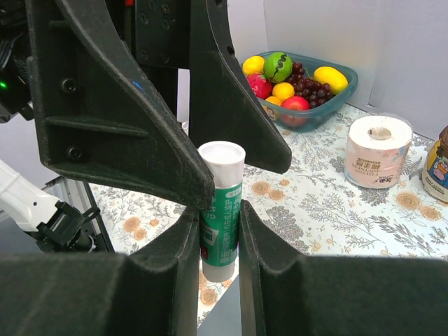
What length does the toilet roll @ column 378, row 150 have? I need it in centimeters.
around 15 cm

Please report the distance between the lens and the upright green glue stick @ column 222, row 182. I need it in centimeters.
around 11 cm

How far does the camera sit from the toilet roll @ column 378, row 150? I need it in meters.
around 0.49 m

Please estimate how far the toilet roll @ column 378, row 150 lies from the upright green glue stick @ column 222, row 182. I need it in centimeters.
around 47 cm

